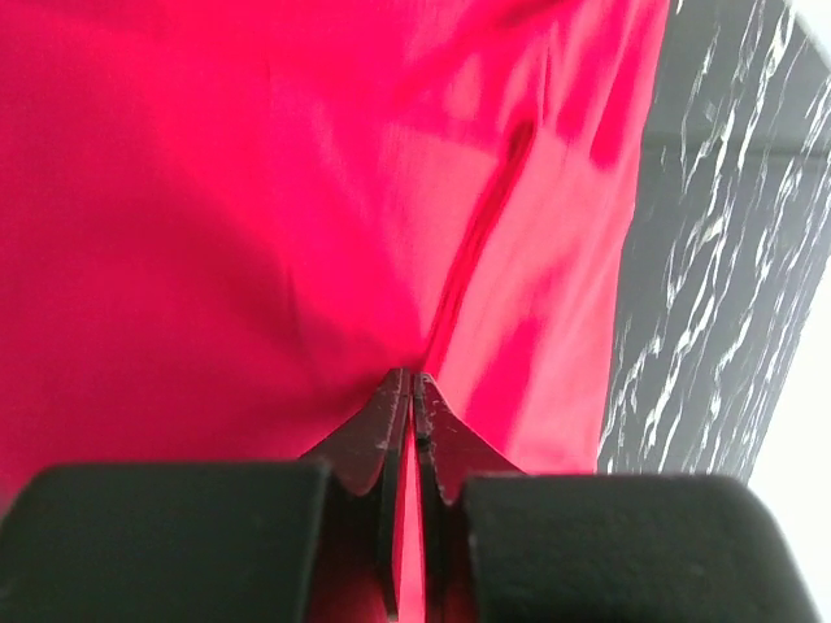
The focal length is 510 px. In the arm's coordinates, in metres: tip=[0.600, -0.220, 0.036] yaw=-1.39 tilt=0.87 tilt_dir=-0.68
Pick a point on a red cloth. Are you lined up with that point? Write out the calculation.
Red cloth: pixel (269, 204)
Where the gripper would land if lowered straight down: (401, 376)
Offset right in the image ≈ -0.037 m
Offset up in the image ≈ 0.055 m
Image right, in the arm's axes = (cos(yaw), sin(yaw)) = (cos(-1.39), sin(-1.39)) = (0.180, -0.984)
Image up, in the arm's axes = (-sin(yaw), cos(yaw)) = (0.984, 0.180)
Move = offset right × image right + offset up × image up = -0.037 × (0.180, -0.984) + 0.055 × (0.984, 0.180) = (0.047, 0.046) m
Goal = tip + move = (0.600, -0.220) + (0.047, 0.046) = (0.647, -0.174) m
Length of the move = √(0.047² + 0.046²) = 0.066 m
Lined up (within 0.02 m)? 0.066 ≥ 0.02, so no
